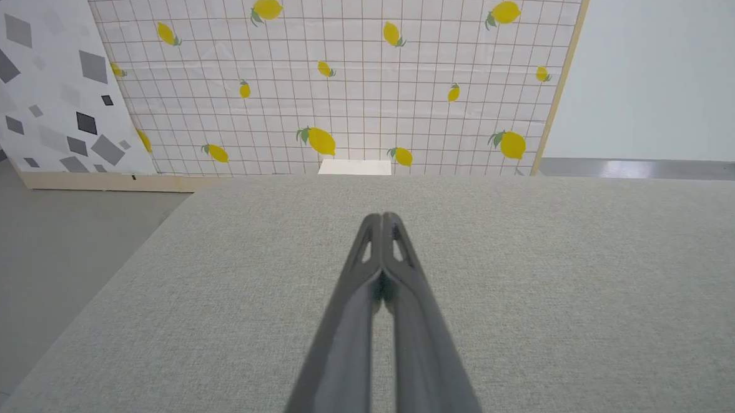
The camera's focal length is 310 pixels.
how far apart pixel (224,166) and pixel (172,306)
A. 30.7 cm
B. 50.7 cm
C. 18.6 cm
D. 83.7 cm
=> D. 83.7 cm
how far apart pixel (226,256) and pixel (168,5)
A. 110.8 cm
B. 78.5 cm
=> B. 78.5 cm
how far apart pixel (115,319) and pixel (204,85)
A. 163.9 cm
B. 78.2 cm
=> B. 78.2 cm
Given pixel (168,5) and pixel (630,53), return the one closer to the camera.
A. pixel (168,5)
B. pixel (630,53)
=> A. pixel (168,5)
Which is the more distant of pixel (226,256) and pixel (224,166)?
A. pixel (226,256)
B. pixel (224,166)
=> B. pixel (224,166)
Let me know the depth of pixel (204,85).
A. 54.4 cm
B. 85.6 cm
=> B. 85.6 cm
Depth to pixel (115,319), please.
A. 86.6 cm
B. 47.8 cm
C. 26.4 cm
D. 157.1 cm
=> C. 26.4 cm
